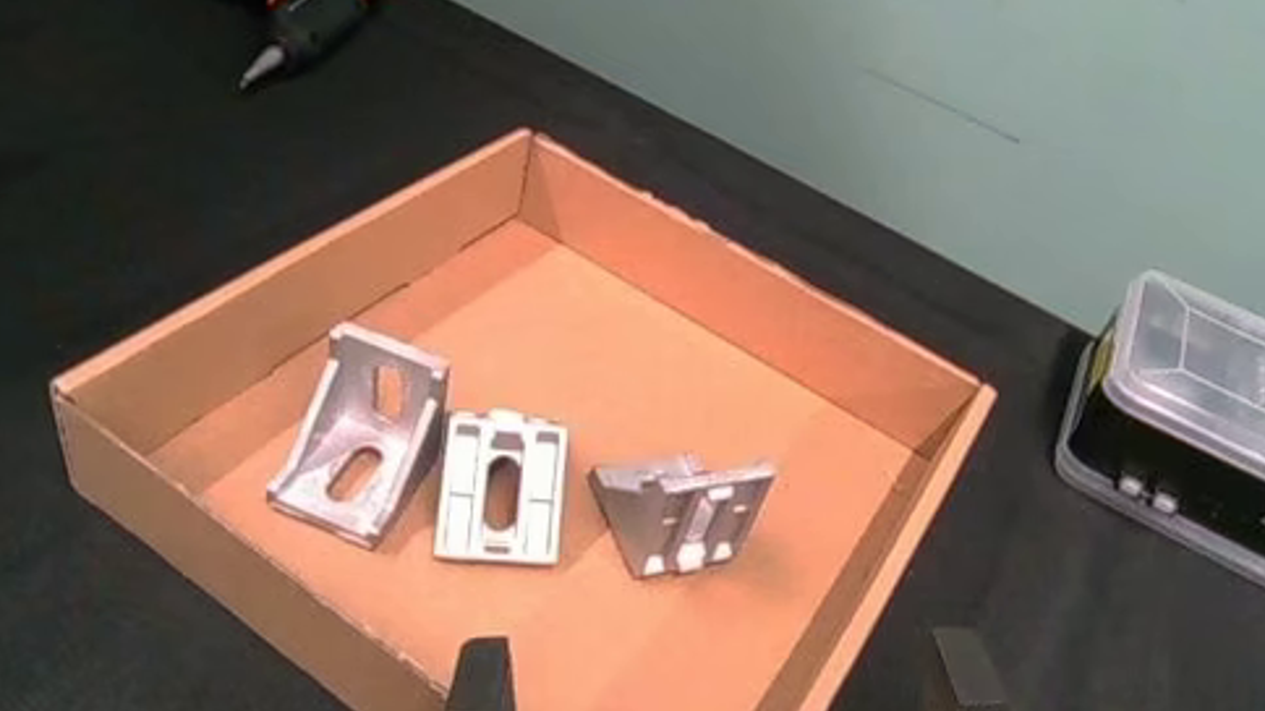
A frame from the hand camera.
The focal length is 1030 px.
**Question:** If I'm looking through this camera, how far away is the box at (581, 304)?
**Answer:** 15.4in from the camera.

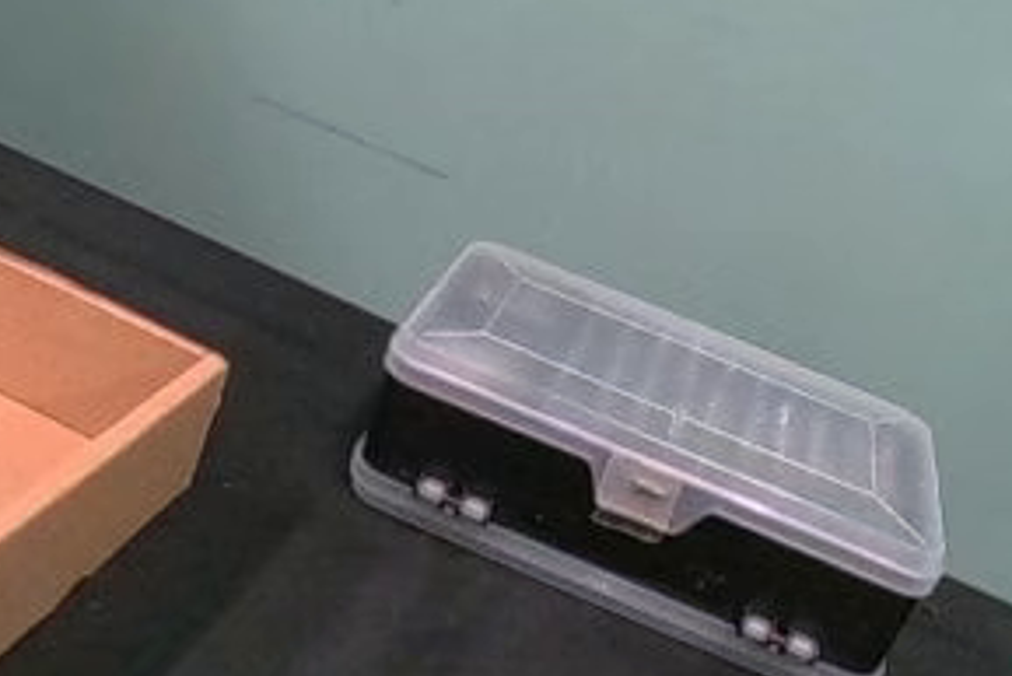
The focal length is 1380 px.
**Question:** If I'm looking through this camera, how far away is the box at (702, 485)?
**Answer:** 13.9in from the camera.

